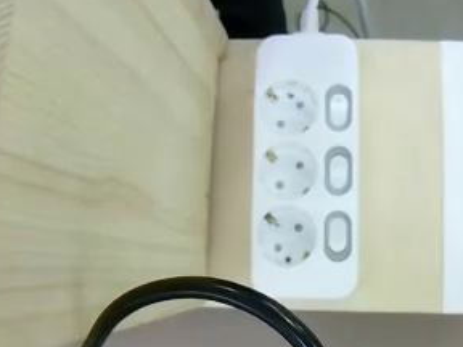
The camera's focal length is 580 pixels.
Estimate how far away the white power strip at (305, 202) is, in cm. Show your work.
Actual size ≈ 17.6 cm
Edges: (305, 34), (305, 298)
Size in the image = 298 - 34 = 264 px
Depth = focal length * actual size / size in the image = 580 * 17.6 / 264 = 38.7 cm
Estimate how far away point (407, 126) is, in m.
0.409
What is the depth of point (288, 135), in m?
0.374
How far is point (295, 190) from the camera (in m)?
0.370
